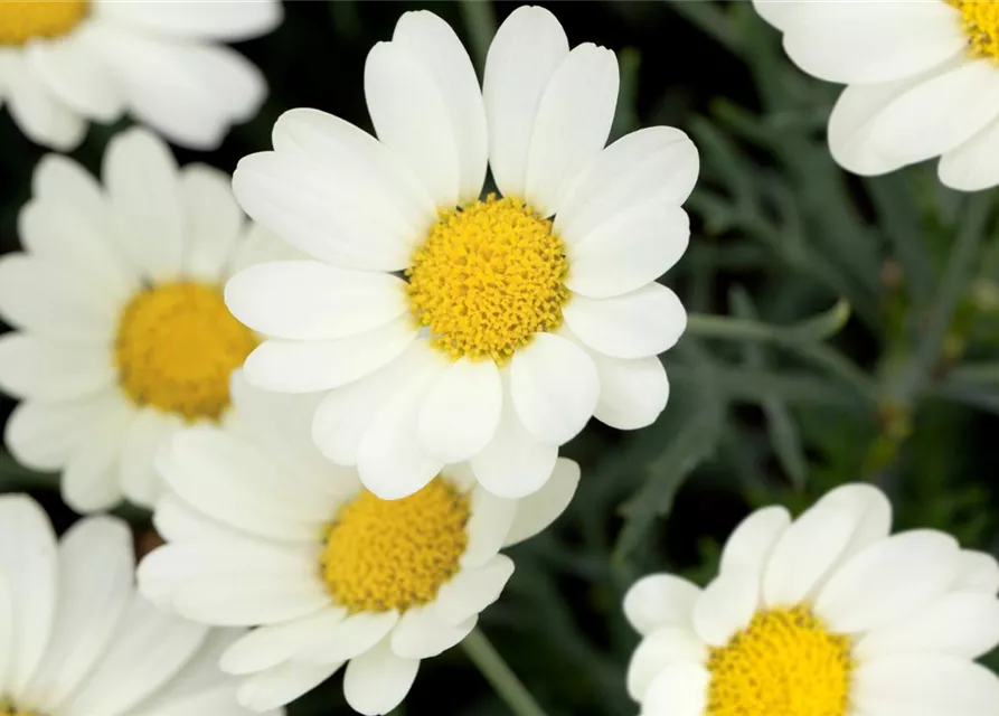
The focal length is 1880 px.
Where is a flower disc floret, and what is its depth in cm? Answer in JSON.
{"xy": [488, 280], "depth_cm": 17.5}
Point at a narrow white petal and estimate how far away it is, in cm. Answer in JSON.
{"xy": [571, 123], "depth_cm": 17.0}
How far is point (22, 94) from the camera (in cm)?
21.9
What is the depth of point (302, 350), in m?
0.17
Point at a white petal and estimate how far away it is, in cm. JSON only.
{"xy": [452, 91], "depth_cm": 17.5}
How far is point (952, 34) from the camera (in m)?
0.17
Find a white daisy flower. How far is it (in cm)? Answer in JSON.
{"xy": [464, 262], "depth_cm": 17.9}
